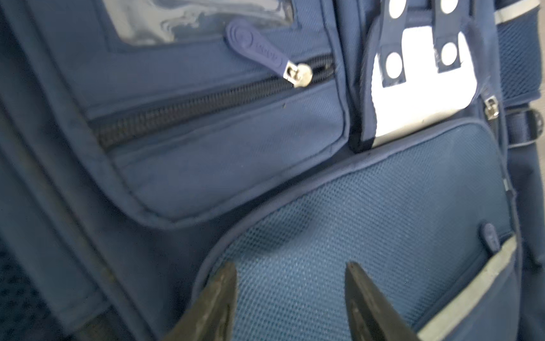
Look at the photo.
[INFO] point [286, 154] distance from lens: 109 millimetres
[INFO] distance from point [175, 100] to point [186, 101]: 4 millimetres
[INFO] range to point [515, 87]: 182 millimetres
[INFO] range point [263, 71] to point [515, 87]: 251 millimetres
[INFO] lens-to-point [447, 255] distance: 146 millimetres
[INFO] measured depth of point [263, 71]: 101 millimetres
